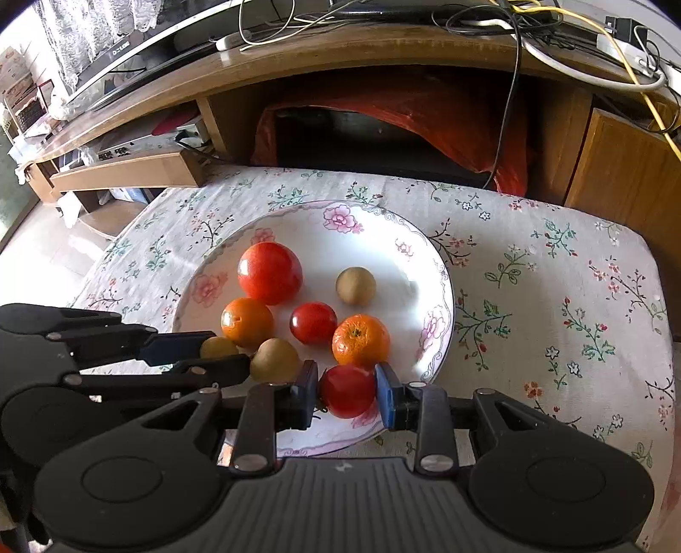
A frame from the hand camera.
The estimated depth of the spot at (x=129, y=202) from the camera is sixty-eight centimetres.
The estimated depth of the spot at (x=118, y=391) from the camera is ten centimetres.
The estimated depth of the spot at (x=491, y=274) from the camera is twenty-one centimetres.
